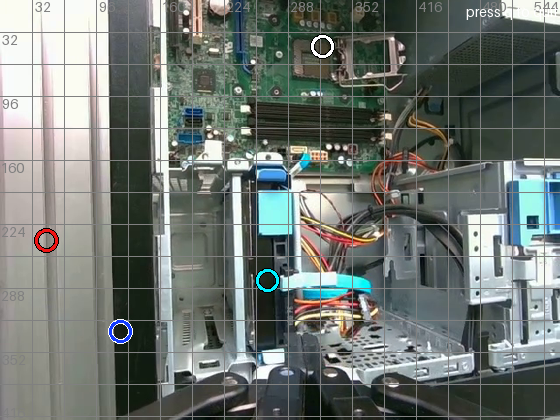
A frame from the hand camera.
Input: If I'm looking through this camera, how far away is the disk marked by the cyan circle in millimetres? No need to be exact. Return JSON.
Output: {"value_mm": 203}
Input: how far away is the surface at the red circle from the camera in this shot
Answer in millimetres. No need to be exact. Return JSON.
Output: {"value_mm": 309}
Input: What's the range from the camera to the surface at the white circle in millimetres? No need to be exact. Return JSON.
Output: {"value_mm": 357}
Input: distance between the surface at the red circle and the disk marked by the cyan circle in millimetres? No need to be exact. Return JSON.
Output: {"value_mm": 230}
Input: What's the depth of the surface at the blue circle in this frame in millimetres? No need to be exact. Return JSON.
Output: {"value_mm": 162}
